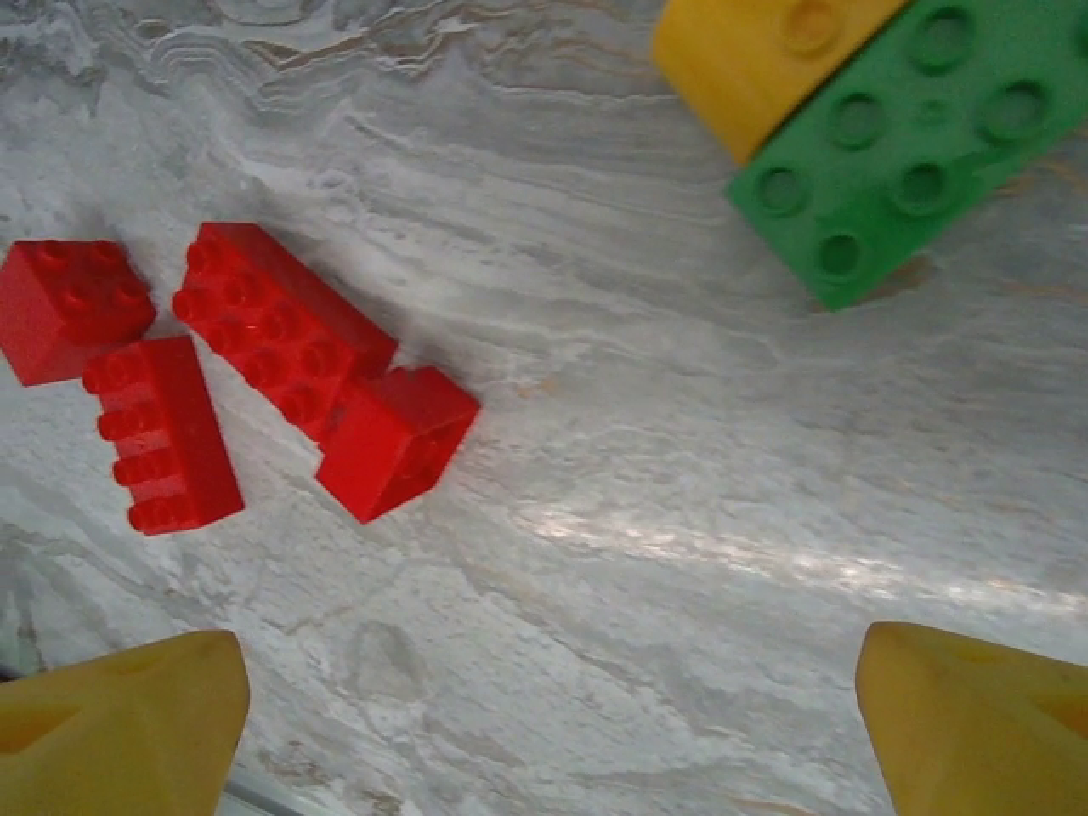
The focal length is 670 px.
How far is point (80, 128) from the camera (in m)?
0.228
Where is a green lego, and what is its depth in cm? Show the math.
Pixel: (964, 89)
Edges: (866, 48), (986, 193)
Apparent size = √((986 - 866)² + (193 - 48)²) = 188 px
True size ≈ 3.1 cm
Depth = focal length · true size / apparent size = 670 · 3.1 / 188 = 11.0 cm
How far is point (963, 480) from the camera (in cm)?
13.4
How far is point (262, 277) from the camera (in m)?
0.181
